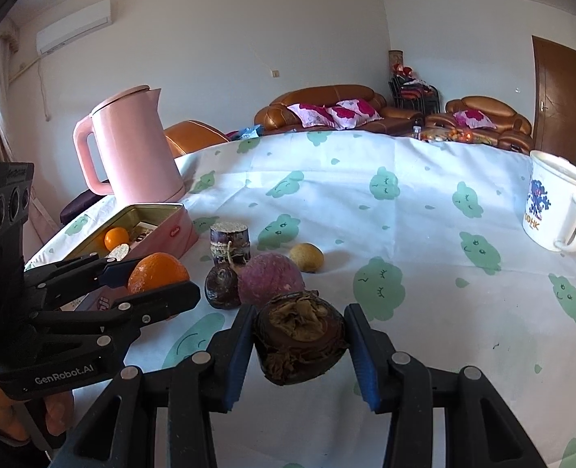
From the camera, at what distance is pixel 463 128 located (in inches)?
88.95

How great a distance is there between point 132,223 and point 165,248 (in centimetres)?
15.6

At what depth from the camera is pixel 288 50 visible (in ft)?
8.070

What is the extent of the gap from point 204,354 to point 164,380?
0.018 m

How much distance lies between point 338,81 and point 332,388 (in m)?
3.720

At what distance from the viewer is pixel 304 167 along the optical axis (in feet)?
1.264

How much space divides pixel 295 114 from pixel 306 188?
232.4cm

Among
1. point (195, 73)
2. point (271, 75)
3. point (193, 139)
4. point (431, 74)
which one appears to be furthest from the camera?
point (431, 74)

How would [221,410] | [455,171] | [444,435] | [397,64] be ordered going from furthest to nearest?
[397,64], [455,171], [444,435], [221,410]

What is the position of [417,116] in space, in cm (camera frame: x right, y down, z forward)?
(174.9, -163.9, 280.8)

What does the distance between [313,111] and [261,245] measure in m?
2.399

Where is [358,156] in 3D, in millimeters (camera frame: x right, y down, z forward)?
(105, -119, 356)

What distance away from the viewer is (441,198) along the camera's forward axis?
0.939ft

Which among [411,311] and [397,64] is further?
[397,64]

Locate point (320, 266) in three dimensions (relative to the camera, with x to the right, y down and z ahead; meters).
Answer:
(0.028, 0.028, 0.214)

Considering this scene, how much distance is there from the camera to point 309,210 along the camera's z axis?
0.308m

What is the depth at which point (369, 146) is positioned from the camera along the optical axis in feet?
1.149

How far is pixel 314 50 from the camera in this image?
8.623 ft

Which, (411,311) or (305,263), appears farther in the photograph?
(305,263)

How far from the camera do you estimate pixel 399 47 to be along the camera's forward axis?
314.3 cm

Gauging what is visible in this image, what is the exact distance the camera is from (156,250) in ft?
0.780

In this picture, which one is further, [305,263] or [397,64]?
[397,64]

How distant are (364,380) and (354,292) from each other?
116mm
